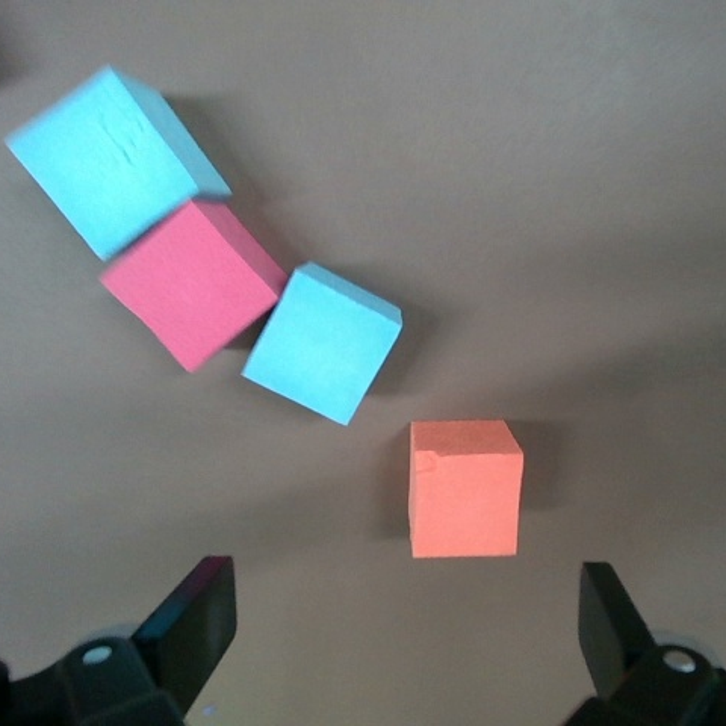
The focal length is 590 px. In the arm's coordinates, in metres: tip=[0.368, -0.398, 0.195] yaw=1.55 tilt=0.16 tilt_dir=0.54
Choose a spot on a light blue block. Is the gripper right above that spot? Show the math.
Light blue block: at (109, 152)
Where the gripper would land: (398, 399)
Gap right in the picture ≈ -0.124 m
Gap up in the picture ≈ 0.137 m
Picture right, in the arm's axes = (cos(yaw), sin(yaw)) = (cos(1.55), sin(1.55)) = (0.021, 1.000)
Picture up, in the arm's axes = (-sin(yaw), cos(yaw)) = (-1.000, 0.021)
Move = gap right × picture right + gap up × picture up = -0.124 × (0.021, 1.000) + 0.137 × (-1.000, 0.021) = (-0.140, -0.121) m
Target = tip + move = (0.368, -0.398) + (-0.140, -0.121) = (0.228, -0.519) m
Distance to move = √((-0.140)² + (-0.121)²) = 0.185 m
Lined up (within 0.02 m)? 0.185 ≥ 0.02, so no
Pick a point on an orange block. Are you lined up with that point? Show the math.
Orange block: at (465, 462)
Where the gripper would land: (398, 399)
Gap right in the picture ≈ 0.033 m
Gap up in the picture ≈ -0.019 m
Picture right, in the arm's axes = (cos(yaw), sin(yaw)) = (cos(1.55), sin(1.55)) = (0.021, 1.000)
Picture up, in the arm's axes = (-sin(yaw), cos(yaw)) = (-1.000, 0.021)
Move = gap right × picture right + gap up × picture up = 0.033 × (0.021, 1.000) + (-0.019) × (-1.000, 0.021) = (0.020, 0.033) m
Target = tip + move = (0.368, -0.398) + (0.020, 0.033) = (0.388, -0.365) m
Distance to move = √(0.020² + 0.033²) = 0.039 m
Lined up (within 0.02 m)? 0.039 ≥ 0.02, so no
